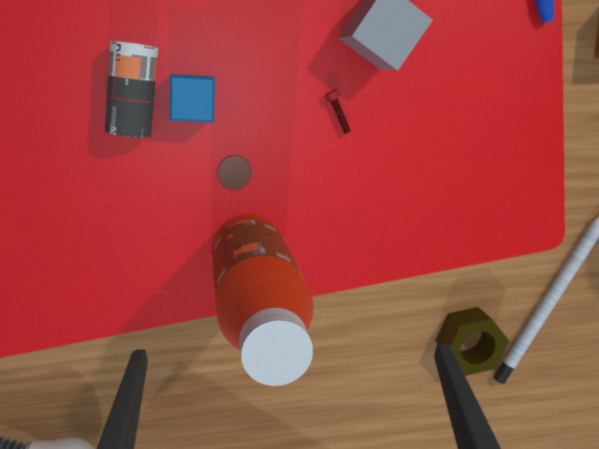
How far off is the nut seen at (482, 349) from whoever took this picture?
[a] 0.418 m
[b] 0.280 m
a
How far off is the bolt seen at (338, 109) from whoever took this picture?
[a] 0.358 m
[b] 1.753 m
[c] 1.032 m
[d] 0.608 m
a
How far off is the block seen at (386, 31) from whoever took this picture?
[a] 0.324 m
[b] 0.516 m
a
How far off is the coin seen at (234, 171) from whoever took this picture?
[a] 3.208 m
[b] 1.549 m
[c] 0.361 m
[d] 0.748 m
c
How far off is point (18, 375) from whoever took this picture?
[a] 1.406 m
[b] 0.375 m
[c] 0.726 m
b
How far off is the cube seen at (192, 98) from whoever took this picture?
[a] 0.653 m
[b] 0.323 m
b
